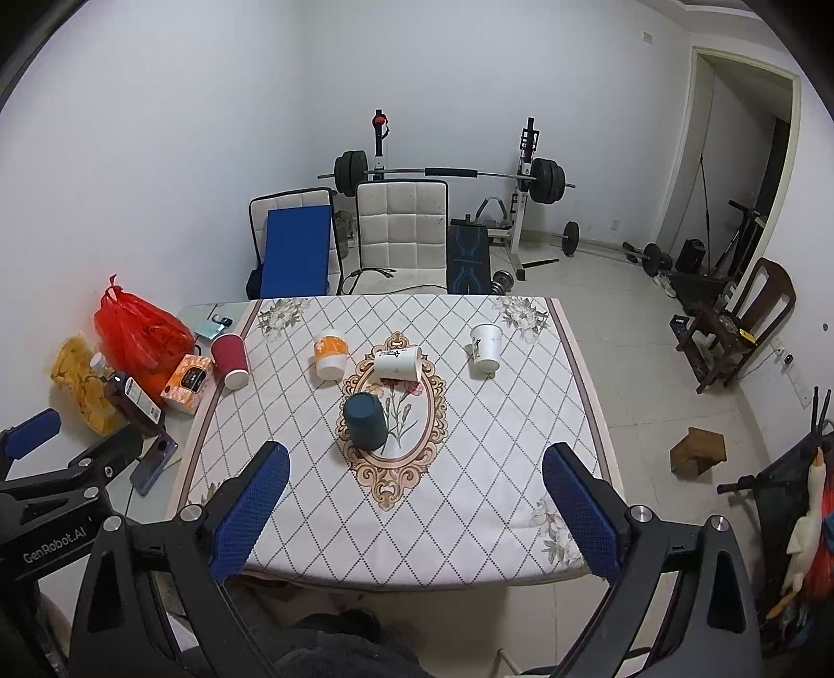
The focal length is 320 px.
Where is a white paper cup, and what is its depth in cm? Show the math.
Location: (401, 363)
Endpoints: (374, 364), (421, 364)
Apparent span = 421 - 374 = 47 px
Real span: about 9.6 cm
Depth = focal length * real span / apparent span = 320 * 9.6 / 47 = 65.4 cm
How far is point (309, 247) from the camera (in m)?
1.246
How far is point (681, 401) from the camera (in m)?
1.422
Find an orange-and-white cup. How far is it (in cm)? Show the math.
Location: (331, 344)
Endpoints: (331, 329), (331, 380)
Apparent span = 380 - 329 = 51 px
Real span: about 10.8 cm
Depth = focal length * real span / apparent span = 320 * 10.8 / 51 = 67.8 cm
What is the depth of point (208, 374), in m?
0.656
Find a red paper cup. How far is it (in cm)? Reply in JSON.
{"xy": [227, 349], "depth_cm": 64.5}
